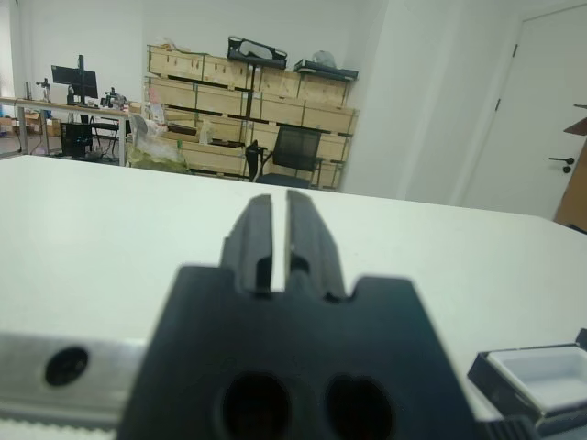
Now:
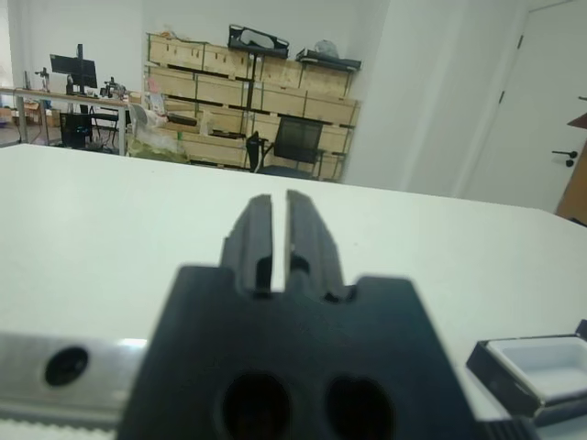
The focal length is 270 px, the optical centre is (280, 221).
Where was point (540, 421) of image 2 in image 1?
[541, 431]
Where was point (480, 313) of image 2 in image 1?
[480, 322]
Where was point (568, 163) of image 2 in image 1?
[565, 170]
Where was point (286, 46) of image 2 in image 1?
[284, 57]
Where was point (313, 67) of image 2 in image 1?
[311, 77]
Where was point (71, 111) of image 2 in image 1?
[71, 121]
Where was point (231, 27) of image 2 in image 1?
[230, 39]
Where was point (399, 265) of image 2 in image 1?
[399, 275]
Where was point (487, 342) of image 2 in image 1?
[487, 353]
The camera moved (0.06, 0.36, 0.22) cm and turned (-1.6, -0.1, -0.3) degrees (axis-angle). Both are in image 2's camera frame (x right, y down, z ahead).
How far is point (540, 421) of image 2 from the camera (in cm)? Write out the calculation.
In image 1: (541, 431)
Lens distortion: too large to triangulate
Depth: about 14.3 cm
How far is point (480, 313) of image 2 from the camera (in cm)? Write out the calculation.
In image 1: (480, 322)
Lens distortion: small
Without the rotation = (480, 322) rotated by (1.6, 0.1, 0.3) degrees = (478, 315)
Shift in x = 478 - 480 = -2 px, too small to triangulate
Depth: about 25.9 cm
